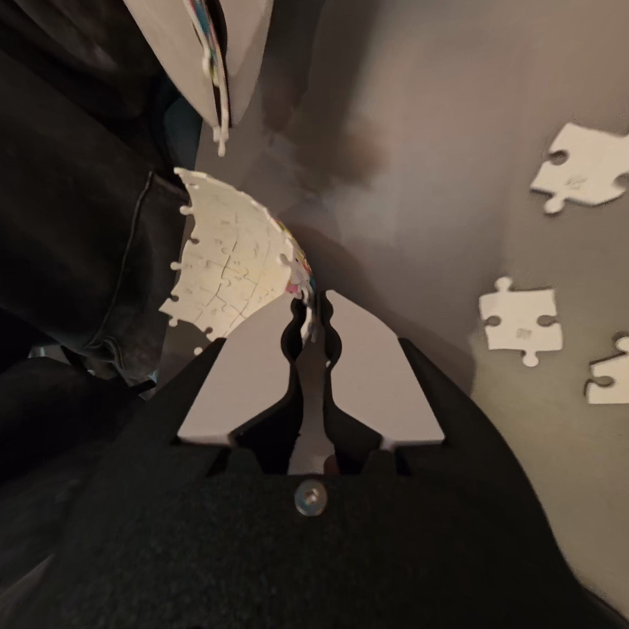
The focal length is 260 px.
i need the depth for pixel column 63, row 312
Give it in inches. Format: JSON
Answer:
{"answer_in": 12.1}
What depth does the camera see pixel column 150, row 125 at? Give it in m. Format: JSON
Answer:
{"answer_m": 0.316}
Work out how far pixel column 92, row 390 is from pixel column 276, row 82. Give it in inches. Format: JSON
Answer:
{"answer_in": 13.4}
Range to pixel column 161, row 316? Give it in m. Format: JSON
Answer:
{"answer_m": 0.386}
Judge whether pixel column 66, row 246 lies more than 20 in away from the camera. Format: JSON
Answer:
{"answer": false}
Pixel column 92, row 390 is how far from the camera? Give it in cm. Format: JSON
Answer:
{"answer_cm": 28.9}
